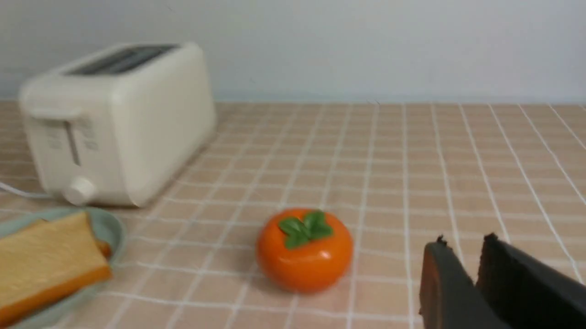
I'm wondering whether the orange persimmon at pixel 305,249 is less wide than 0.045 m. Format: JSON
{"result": false}
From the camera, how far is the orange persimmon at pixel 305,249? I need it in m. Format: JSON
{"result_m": 0.336}
